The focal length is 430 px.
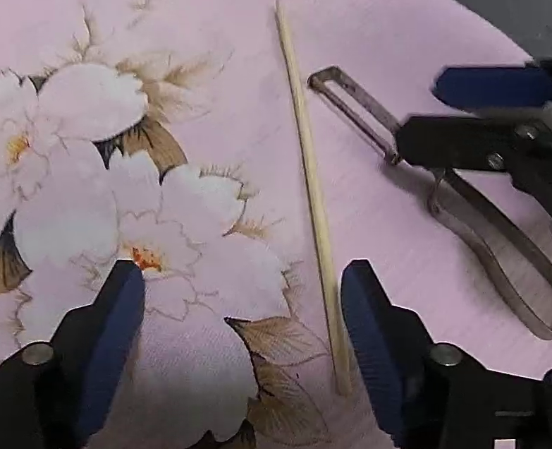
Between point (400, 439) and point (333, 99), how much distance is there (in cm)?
14.5

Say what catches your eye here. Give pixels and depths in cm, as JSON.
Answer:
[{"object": "single pale wooden chopstick", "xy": [309, 177], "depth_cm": 16.1}]

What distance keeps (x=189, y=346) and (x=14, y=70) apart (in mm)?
151

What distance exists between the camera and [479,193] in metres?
0.164

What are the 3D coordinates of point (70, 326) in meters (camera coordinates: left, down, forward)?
(0.044, 0.024, 0.086)

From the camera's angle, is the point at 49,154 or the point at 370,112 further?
the point at 370,112

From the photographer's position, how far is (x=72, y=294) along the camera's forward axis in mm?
122

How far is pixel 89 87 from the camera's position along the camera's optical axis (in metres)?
0.169

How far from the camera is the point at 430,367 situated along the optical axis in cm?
7.7

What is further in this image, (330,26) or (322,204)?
(330,26)

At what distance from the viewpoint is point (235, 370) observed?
0.121m

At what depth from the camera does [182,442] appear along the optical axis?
0.107 metres

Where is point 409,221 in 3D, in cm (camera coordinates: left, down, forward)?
(-5.0, 0.0, 15.8)

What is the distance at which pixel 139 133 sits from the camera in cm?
16.2

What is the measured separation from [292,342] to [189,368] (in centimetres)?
3.2

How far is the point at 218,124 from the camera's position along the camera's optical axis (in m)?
0.172

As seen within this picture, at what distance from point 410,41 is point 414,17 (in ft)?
0.086

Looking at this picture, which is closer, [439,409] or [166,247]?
[439,409]
